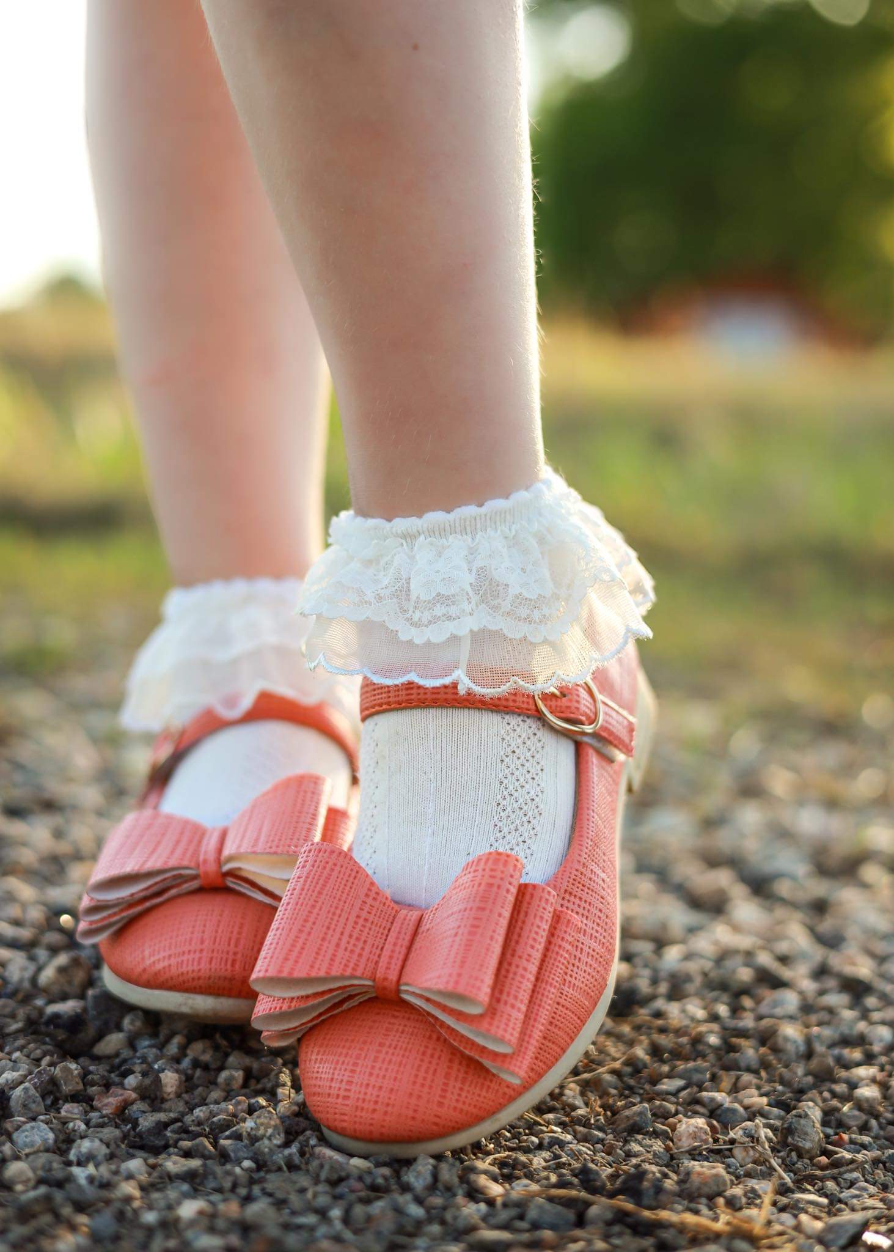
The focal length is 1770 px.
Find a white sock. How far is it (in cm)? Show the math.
Pixel: (229, 681)
Edge pixels: (209, 584), (260, 794)
Apparent span = √((260 − 209)² + (794 − 584)²) = 216 px
Actual span ≈ 6.9 cm
Depth = focal length × actual span / apparent span = 1770 × 6.9 / 216 = 56.5 cm
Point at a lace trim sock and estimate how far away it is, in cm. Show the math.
Pixel: (476, 639)
Edge pixels: (423, 905), (509, 496)
Apparent span = √((509 − 423)² + (905 − 496)²) = 418 px
Actual span ≈ 10.9 cm
Depth = focal length × actual span / apparent span = 1770 × 10.9 / 418 = 46.2 cm
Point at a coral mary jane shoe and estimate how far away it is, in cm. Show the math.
Pixel: (458, 958)
Edge pixels: (327, 1134), (646, 684)
Apparent span = √((646 − 327)² + (1134 − 684)²) = 552 px
Actual span ≈ 13.5 cm
Depth = focal length × actual span / apparent span = 1770 × 13.5 / 552 = 43.3 cm
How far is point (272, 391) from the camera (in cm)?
57.9
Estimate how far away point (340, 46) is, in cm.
41.5
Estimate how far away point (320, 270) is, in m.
0.436
